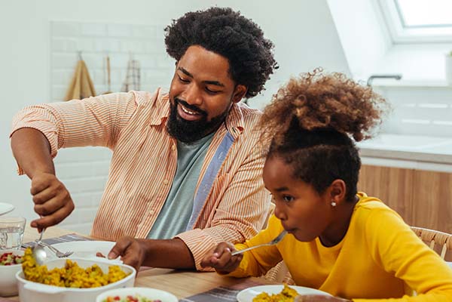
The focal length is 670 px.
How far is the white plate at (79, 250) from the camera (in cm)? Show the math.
Opposite edges: (50, 245), (114, 245)
Real span ≈ 15.8 cm
Apparent span = 114 - 50 = 64 px
Distance from the camera = focal length · real span / apparent span = 670 · 15.8 / 64 = 165.4 cm
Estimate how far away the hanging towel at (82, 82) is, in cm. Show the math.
Opposite edges: (80, 59), (80, 99)
Real span ≈ 19.4 cm
Apparent span = 99 - 59 = 40 px
Distance from the camera = focal length · real span / apparent span = 670 · 19.4 / 40 = 324.9 cm
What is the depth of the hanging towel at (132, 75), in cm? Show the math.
Opposite edges: (134, 58), (127, 92)
Real span ≈ 17.6 cm
Apparent span = √((134 - 127)² + (92 - 58)²) = 35 px
Distance from the camera = focal length · real span / apparent span = 670 · 17.6 / 35 = 336.9 cm
